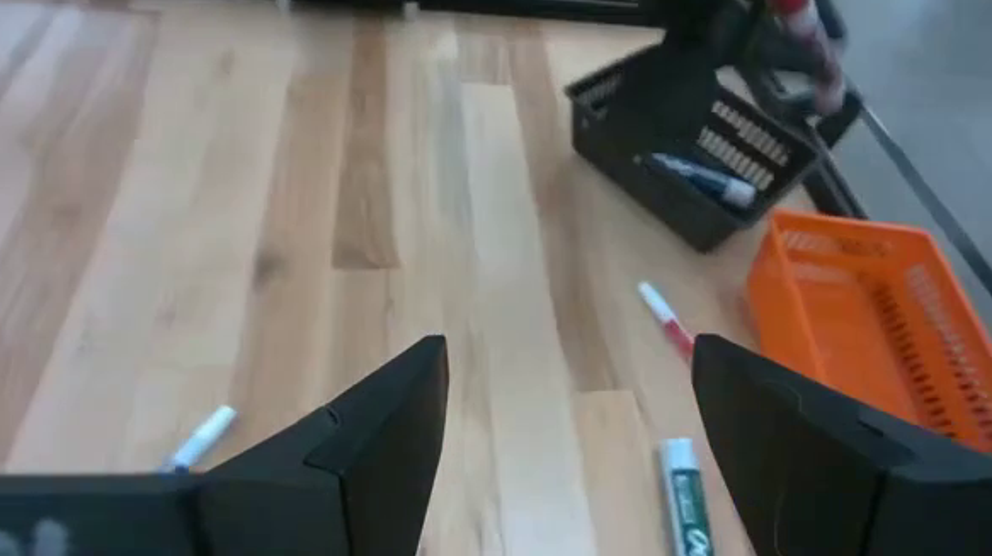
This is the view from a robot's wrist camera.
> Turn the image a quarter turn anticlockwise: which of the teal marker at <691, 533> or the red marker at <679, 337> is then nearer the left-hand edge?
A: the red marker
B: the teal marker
A
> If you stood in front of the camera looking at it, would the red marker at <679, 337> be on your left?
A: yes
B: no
A
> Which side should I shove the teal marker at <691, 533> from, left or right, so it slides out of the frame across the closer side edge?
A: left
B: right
A
